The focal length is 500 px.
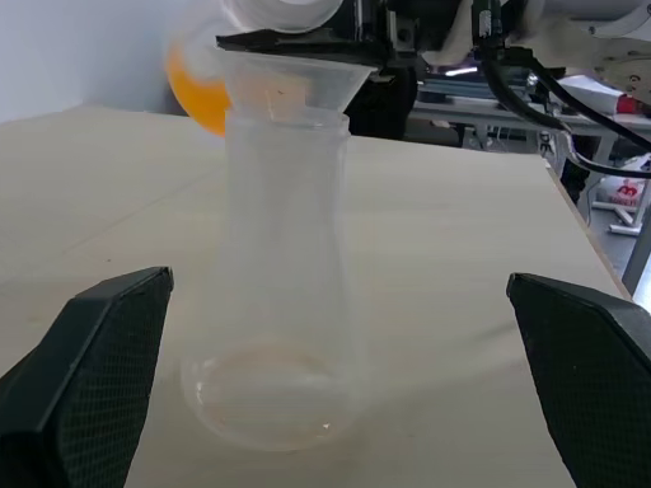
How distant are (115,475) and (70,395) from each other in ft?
0.06

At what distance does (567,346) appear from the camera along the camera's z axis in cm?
8.1

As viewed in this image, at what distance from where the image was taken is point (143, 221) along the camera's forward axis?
1.371 ft

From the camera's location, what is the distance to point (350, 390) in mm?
232

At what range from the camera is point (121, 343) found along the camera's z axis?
72 millimetres

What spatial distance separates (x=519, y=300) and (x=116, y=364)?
0.248ft

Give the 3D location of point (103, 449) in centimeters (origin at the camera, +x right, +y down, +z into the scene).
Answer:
(-3.0, 2.8, 6.6)

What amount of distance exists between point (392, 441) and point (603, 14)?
0.21m

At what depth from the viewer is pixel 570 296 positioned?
0.08 m

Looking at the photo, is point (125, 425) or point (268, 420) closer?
point (125, 425)

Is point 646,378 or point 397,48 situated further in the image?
point 397,48

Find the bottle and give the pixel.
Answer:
[277,281]

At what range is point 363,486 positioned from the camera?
185 millimetres

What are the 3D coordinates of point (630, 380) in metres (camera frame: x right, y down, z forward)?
(0.040, 0.018, 0.067)

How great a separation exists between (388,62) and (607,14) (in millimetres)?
112

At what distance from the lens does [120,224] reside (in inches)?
16.09

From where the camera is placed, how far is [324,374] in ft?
0.79

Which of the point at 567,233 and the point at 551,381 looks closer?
the point at 551,381
